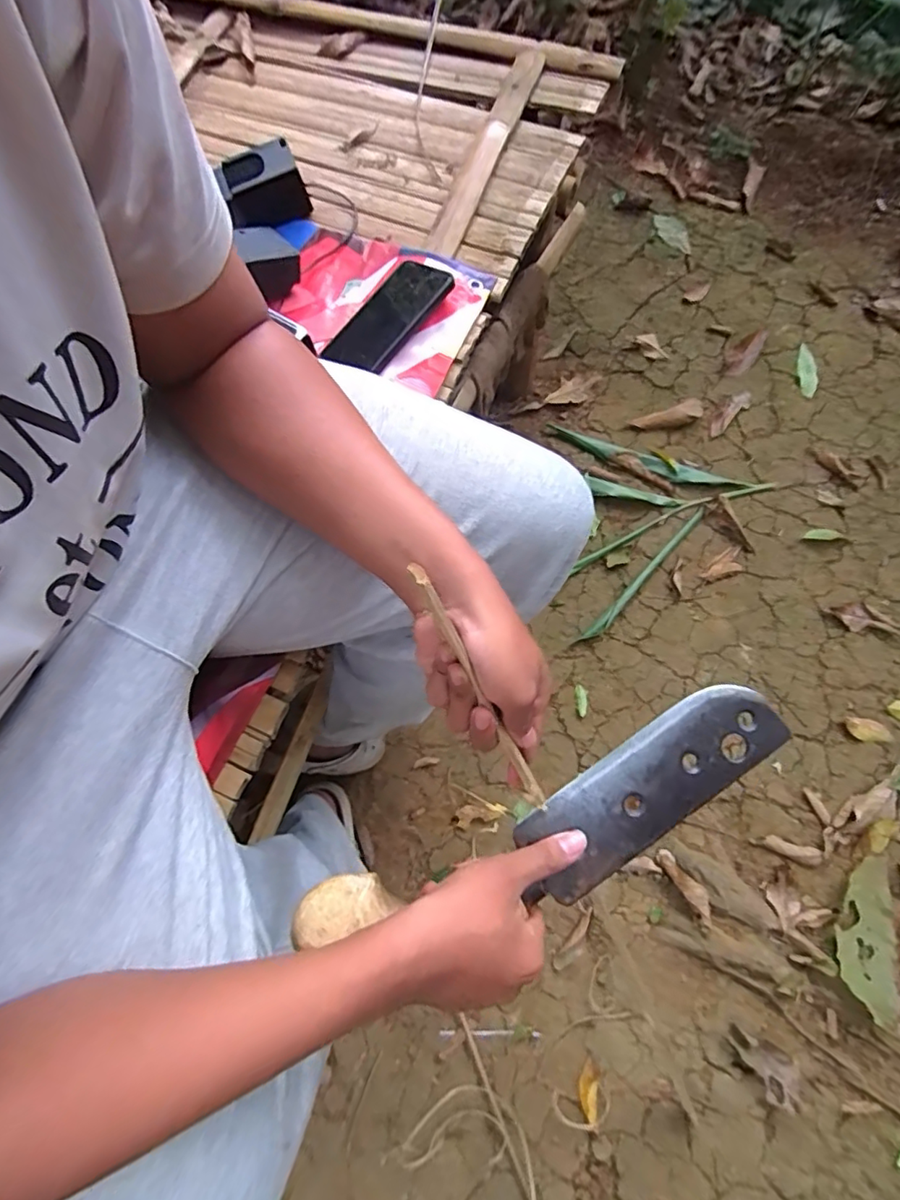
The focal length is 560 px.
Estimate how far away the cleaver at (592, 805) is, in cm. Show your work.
Edge pixels: (294, 949), (771, 707)
Real size across the view ~ 38.4 cm
Size in pixels = sqrt((771 - 294)**2 + (949 - 707)**2) = 535 px
Distance from the camera = focal length * real size / size in pixels = 560 * 38.4 / 535 = 40.2 cm
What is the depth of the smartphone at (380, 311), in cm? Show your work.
Edge pixels: (433, 266), (346, 366)
Real size across the view ~ 14.1 cm
Size in pixels = sqrt((433 - 346)**2 + (366 - 266)**2) = 133 px
Distance from the camera = focal length * real size / size in pixels = 560 * 14.1 / 133 = 59.4 cm
